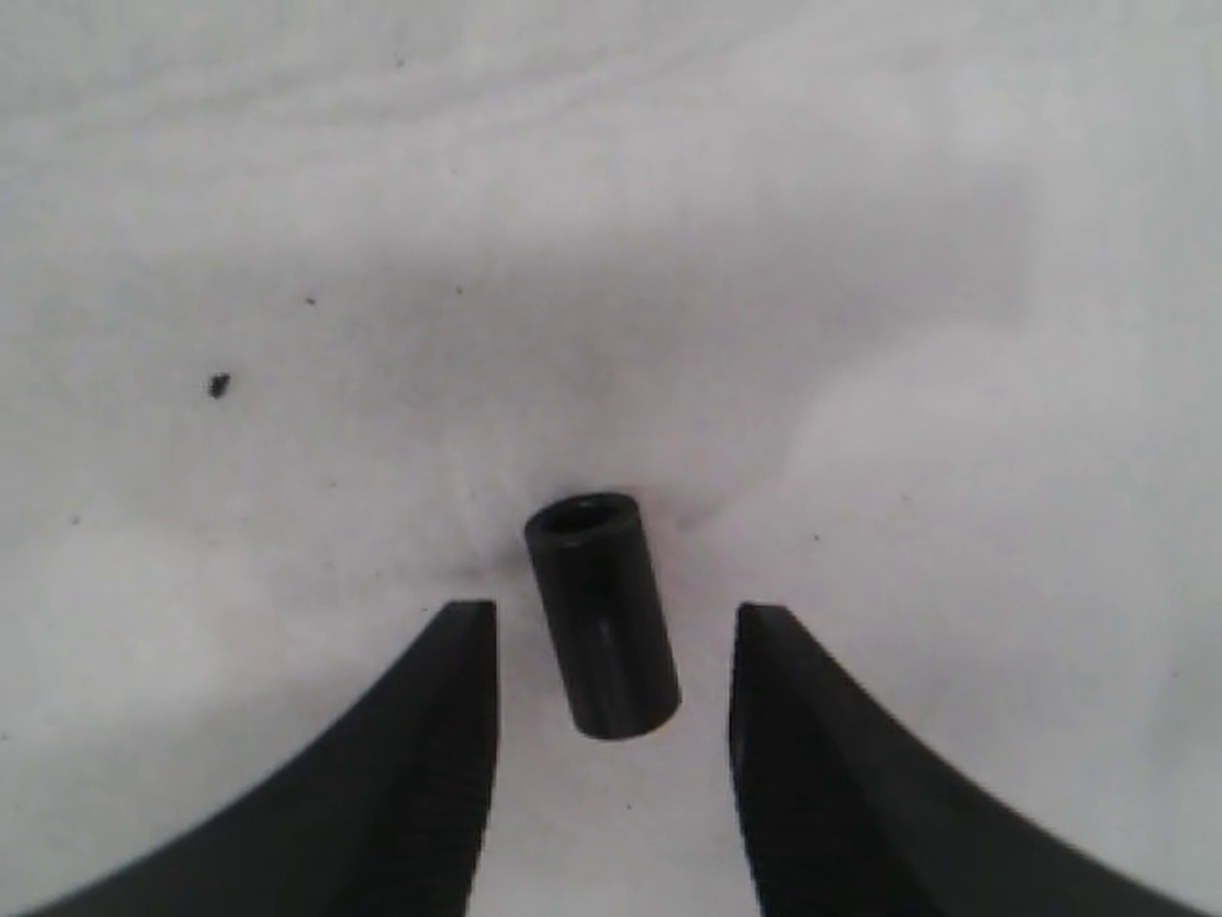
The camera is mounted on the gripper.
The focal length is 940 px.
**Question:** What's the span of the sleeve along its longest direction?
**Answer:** 3.9 centimeters.

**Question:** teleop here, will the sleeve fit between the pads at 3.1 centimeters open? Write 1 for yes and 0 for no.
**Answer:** 1

